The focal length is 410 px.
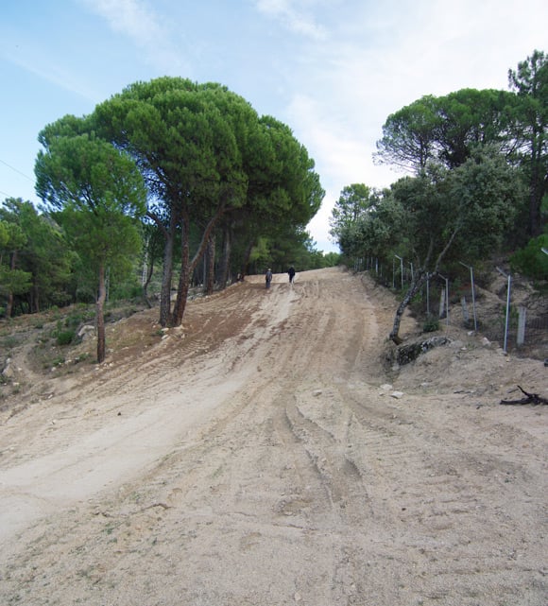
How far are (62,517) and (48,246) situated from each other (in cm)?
981

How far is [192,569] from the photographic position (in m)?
2.96

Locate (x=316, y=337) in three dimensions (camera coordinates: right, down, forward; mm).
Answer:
(1370, 1139, 13344)

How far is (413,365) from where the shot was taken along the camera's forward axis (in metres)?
9.25

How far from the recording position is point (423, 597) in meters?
2.46

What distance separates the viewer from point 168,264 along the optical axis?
1473 centimetres

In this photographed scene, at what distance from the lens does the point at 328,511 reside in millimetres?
3555

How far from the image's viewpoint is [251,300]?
68.6 feet

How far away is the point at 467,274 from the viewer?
15367 mm

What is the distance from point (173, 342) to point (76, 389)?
396 centimetres

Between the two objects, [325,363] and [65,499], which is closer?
[65,499]

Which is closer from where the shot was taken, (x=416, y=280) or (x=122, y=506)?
(x=122, y=506)

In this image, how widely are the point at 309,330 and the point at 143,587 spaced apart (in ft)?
38.6

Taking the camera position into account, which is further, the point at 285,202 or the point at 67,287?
the point at 67,287

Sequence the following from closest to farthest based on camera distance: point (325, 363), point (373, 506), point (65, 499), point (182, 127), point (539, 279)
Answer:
point (373, 506), point (65, 499), point (539, 279), point (325, 363), point (182, 127)

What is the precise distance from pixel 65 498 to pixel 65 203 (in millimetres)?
9120

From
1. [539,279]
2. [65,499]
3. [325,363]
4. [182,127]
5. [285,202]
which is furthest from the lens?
[285,202]

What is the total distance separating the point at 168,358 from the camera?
11891 millimetres

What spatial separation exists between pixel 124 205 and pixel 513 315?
35.6ft

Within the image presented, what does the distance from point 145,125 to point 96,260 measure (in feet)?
15.0

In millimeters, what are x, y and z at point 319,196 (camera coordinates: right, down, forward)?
(1999, -4657, 17859)

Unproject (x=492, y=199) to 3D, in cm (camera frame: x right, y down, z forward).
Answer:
(515, -242, 963)

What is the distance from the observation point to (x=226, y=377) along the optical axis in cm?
1001
